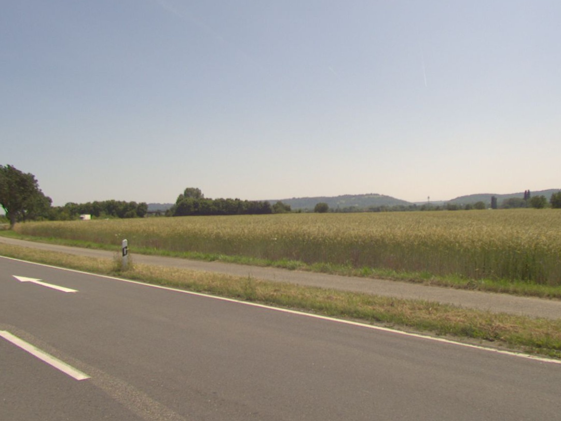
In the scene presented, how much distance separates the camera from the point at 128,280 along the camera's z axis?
14331 mm

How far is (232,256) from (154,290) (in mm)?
10376

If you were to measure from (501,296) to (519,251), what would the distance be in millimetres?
3125

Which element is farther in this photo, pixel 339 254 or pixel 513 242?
pixel 339 254

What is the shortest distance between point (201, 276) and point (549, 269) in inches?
353

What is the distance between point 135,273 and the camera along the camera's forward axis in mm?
15308

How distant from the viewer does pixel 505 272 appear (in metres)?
13.2

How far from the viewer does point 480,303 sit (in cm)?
987

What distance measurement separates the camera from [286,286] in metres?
11.6

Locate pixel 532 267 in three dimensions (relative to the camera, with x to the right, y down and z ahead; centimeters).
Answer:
(634, 139, 1291)

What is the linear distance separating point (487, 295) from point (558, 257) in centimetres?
270

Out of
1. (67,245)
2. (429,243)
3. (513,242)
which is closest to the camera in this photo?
(513,242)

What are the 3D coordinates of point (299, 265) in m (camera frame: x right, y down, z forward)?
(0.63, 1.74, 16.78)

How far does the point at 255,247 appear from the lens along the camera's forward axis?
21.5 meters

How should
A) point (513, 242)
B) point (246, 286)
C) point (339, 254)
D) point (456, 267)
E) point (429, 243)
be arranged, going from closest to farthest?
point (246, 286), point (513, 242), point (456, 267), point (429, 243), point (339, 254)

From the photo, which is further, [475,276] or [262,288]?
[475,276]

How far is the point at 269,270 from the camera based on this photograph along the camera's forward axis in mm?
17300

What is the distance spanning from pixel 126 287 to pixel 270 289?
3.64 m

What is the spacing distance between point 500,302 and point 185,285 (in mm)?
7084

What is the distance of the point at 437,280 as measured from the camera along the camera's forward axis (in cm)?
1329

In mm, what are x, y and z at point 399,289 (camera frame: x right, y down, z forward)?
(2800, 1818, 12083)

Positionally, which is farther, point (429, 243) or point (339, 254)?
point (339, 254)

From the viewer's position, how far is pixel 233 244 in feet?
73.7
